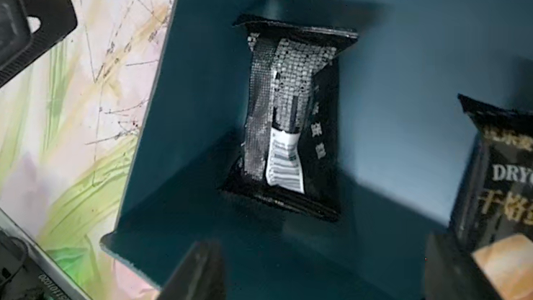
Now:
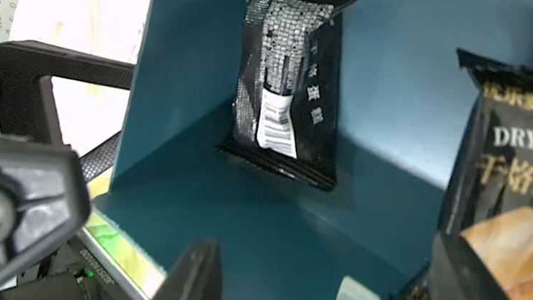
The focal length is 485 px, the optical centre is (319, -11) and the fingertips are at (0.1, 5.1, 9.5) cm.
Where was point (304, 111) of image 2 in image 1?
[309, 147]
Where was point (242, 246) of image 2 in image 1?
[249, 280]
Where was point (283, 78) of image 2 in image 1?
[292, 117]
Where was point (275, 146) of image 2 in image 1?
[283, 182]
